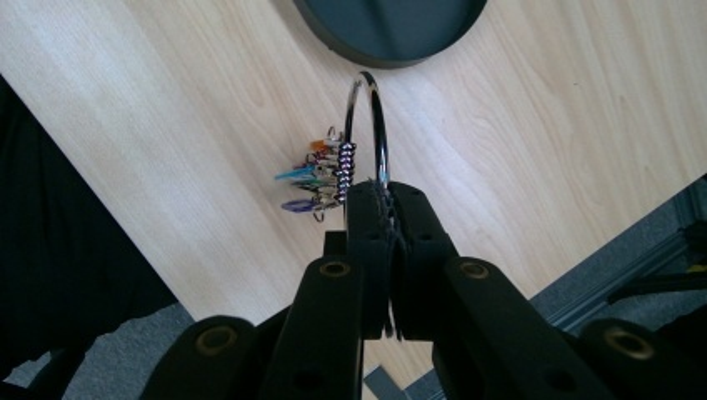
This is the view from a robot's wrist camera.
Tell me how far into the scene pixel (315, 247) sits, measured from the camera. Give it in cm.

29.8 cm.

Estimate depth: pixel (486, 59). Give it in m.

0.306 m.

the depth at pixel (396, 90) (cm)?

29.5 cm.

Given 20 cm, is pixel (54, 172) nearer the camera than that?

No.

